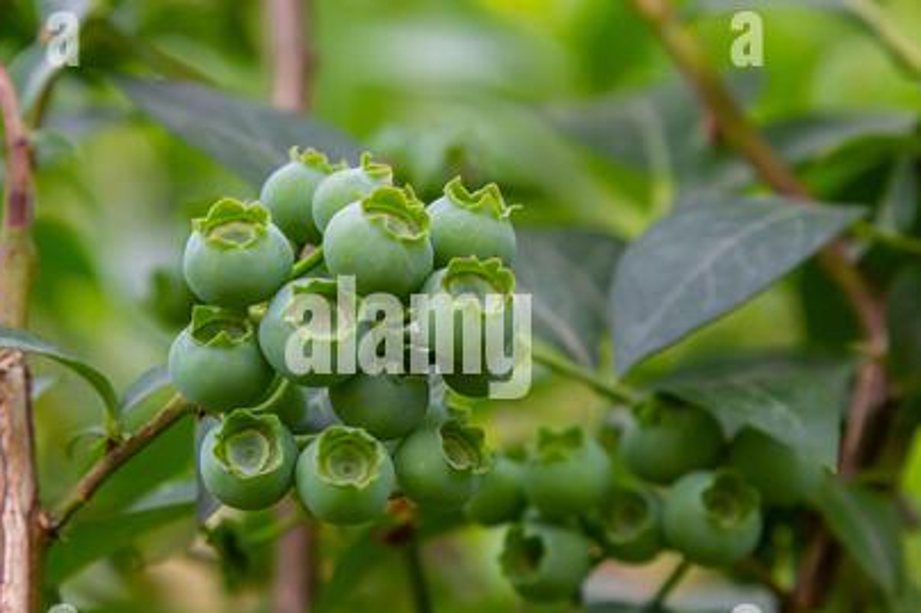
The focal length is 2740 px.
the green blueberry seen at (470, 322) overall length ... 13 mm.
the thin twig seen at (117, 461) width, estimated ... 2 mm.
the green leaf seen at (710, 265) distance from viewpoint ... 346 mm.
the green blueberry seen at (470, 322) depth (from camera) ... 267 mm.
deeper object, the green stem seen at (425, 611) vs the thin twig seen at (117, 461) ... The green stem.
